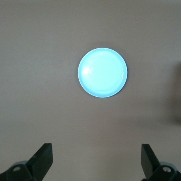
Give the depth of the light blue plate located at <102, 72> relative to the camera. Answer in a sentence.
It's about 0.581 m away.
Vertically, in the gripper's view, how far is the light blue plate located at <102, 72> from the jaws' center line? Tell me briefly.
0.112 m up.
